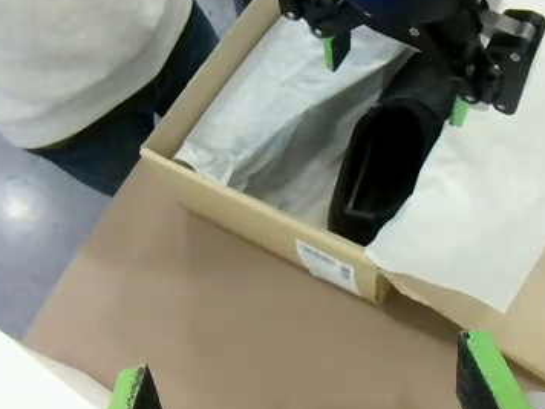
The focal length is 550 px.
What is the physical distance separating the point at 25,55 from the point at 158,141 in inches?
9.02

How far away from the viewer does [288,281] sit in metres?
0.487

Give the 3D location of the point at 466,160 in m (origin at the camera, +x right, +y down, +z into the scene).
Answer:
(0.138, -0.032, 0.378)

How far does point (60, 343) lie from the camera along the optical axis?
0.504 m

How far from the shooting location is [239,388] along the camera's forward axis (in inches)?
17.99

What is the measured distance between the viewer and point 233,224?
480 mm

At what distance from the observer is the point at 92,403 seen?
342 millimetres

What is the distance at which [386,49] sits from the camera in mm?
450

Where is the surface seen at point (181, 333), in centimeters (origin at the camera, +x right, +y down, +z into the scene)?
(-8.3, 11.6, 48.6)

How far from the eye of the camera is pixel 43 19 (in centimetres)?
52.8

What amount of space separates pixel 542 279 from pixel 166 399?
35.0cm

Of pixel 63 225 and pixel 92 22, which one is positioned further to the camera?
pixel 63 225

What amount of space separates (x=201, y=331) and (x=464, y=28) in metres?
0.349

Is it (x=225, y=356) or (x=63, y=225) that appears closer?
(x=225, y=356)

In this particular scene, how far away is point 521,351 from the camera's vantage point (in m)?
0.422

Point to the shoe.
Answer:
(381, 166)

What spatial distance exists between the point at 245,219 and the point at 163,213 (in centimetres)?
12.9

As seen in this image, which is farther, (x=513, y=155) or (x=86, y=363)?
(x=86, y=363)
